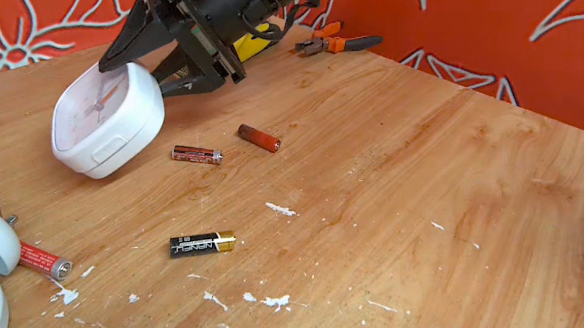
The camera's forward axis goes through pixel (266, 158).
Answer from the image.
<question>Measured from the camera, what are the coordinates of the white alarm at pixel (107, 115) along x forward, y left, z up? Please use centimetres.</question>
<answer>[35.7, 14.6, 2.9]</answer>
